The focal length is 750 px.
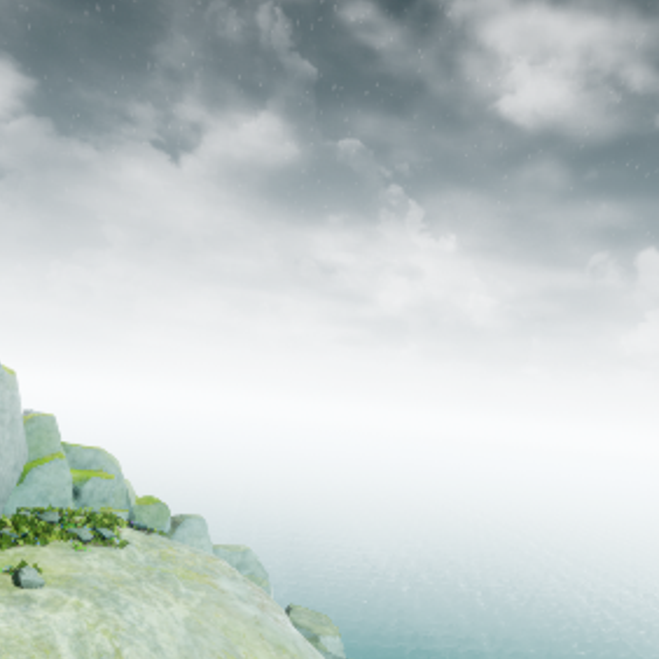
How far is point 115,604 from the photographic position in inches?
651

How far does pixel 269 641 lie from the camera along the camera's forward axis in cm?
1941

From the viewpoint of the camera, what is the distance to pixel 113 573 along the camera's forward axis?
18.8 meters

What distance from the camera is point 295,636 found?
68.5 ft

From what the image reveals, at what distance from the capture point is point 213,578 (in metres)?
21.5

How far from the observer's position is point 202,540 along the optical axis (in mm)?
28644

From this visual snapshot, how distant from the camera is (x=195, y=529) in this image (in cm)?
2871

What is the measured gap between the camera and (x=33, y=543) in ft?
63.7

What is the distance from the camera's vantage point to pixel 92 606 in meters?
16.2
